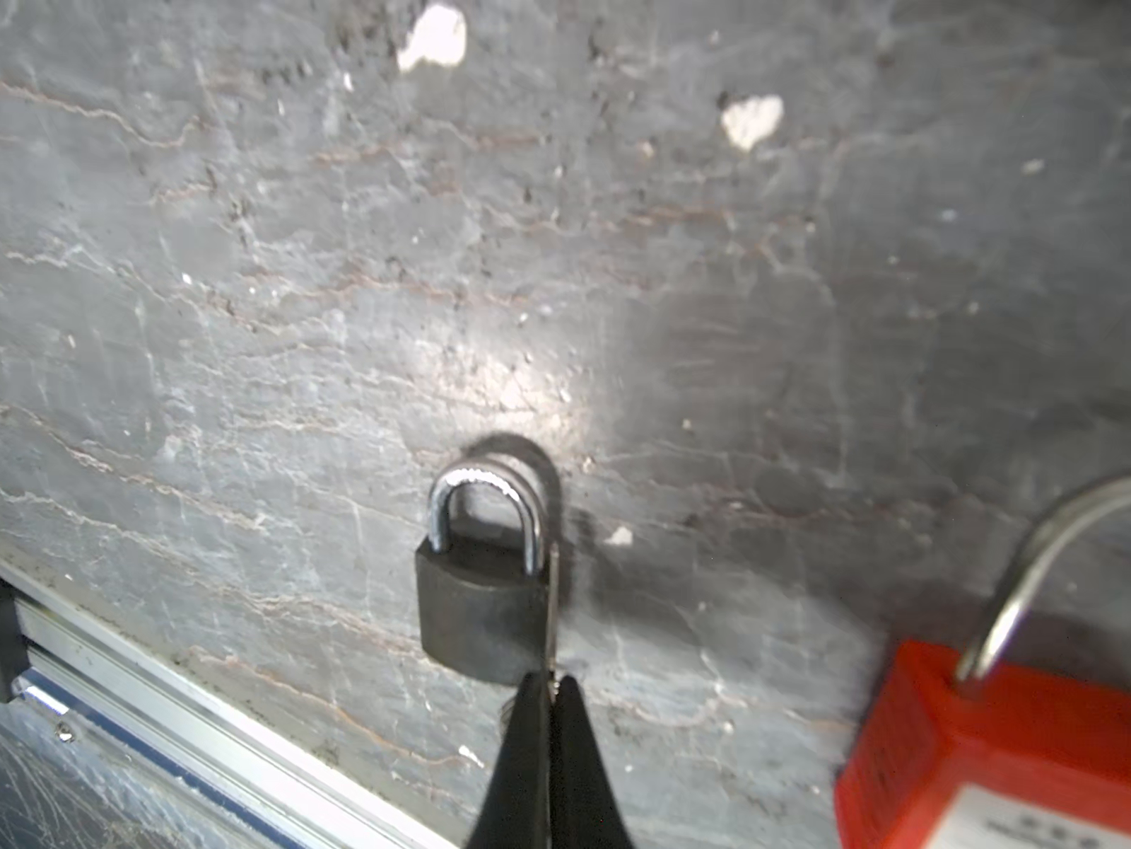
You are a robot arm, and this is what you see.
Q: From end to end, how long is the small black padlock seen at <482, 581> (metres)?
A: About 0.048 metres.
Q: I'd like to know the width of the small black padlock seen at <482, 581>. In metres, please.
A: About 0.029 metres.
